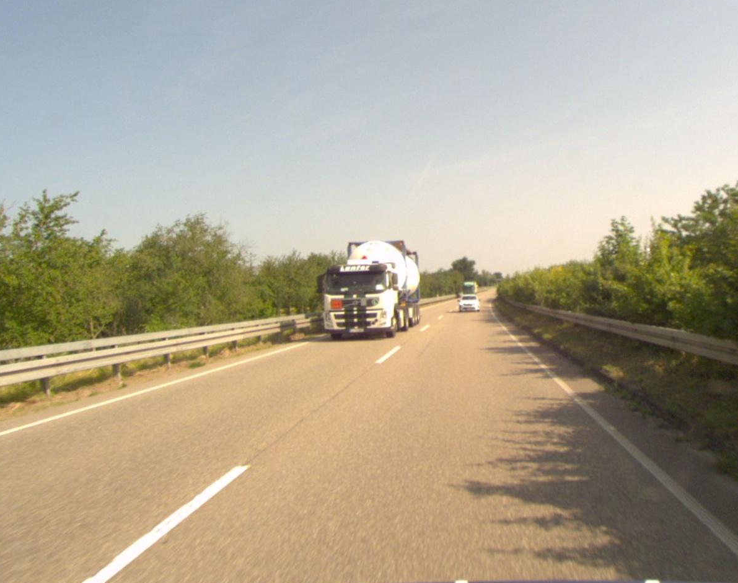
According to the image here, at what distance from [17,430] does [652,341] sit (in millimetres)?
9638

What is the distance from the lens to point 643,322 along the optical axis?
32.1 ft

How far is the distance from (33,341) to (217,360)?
1759cm

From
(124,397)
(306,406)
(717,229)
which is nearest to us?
(306,406)

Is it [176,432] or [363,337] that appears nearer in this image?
[176,432]

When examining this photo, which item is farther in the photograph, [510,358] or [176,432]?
[510,358]

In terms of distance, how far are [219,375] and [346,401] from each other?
5120mm

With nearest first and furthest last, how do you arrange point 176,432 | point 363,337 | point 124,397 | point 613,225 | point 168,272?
point 176,432, point 124,397, point 613,225, point 363,337, point 168,272

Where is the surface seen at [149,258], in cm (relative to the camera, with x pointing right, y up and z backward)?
(-1755, 269, -5100)

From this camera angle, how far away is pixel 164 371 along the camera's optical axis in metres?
14.6

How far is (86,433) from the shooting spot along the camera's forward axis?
8.13 metres

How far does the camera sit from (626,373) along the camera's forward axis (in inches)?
349

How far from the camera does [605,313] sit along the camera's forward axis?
12.3 metres

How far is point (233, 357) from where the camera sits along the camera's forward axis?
1803cm

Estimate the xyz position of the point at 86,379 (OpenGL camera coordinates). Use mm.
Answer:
(-5457, -1777, -12391)

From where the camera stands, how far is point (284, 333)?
71.8 ft

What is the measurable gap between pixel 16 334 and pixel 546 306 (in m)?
25.7

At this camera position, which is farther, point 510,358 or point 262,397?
point 510,358

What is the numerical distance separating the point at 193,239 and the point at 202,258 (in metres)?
1.90

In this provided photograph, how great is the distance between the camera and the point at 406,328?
80.3ft

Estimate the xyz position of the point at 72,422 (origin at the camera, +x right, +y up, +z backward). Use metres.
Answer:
(-4.16, -1.91, -9.02)

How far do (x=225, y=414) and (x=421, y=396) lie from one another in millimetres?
2982

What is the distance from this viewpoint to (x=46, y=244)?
32.1 metres
